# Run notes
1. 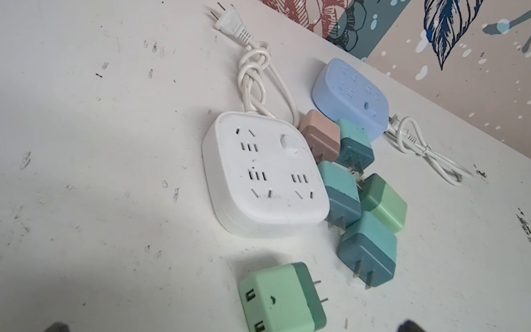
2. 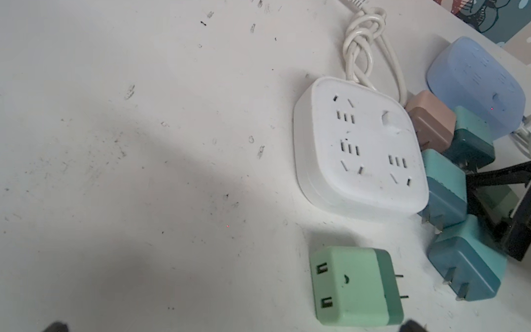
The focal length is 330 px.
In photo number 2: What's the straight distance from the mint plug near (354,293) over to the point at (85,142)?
That's roughly 17.7 cm.
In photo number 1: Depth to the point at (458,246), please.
Maybe 42.0 cm.
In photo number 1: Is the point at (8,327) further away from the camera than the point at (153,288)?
no
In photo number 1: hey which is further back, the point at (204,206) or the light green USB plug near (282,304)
The point at (204,206) is further.
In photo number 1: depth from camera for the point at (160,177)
That's 24.2 cm.
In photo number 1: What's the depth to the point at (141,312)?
Close to 18.9 cm.
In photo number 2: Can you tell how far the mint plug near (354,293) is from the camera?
Roughly 20.0 cm.
